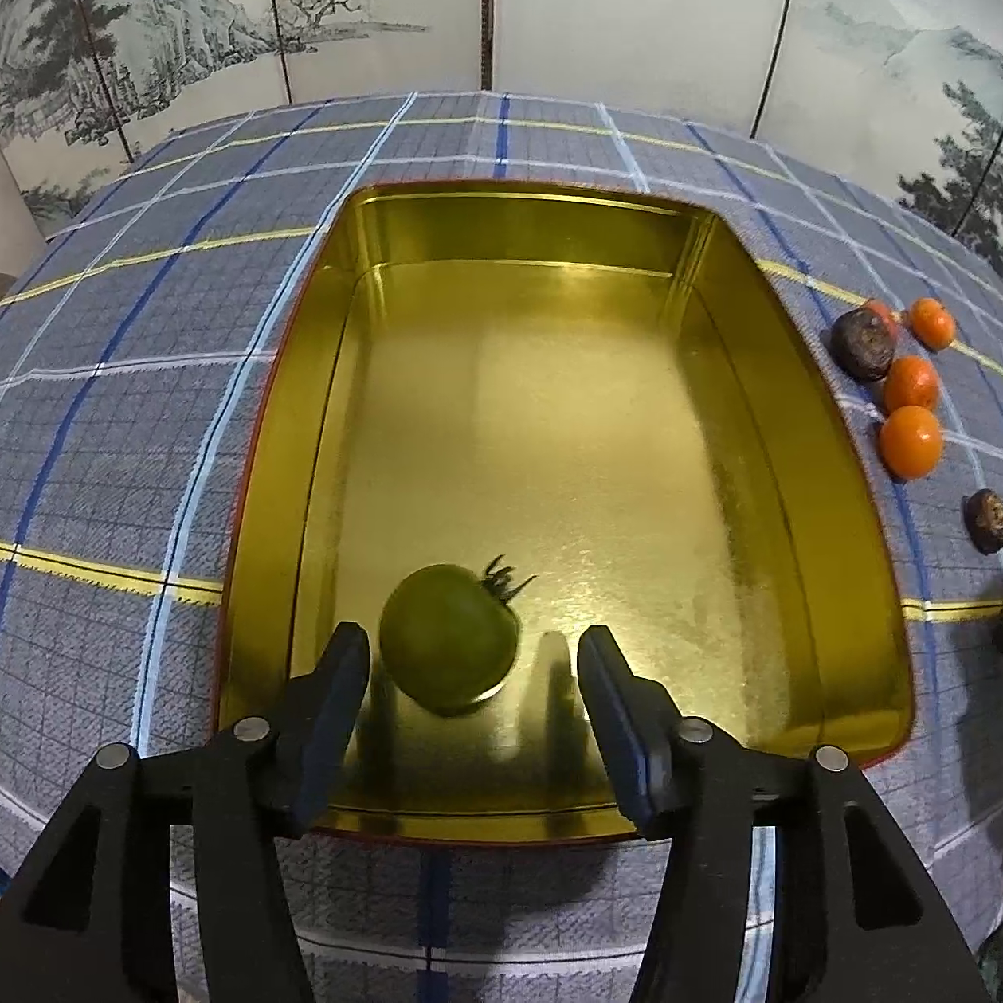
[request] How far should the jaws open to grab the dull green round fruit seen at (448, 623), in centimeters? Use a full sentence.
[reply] A grasp on the dull green round fruit seen at (448, 623) requires a jaw opening of about 3.4 cm.
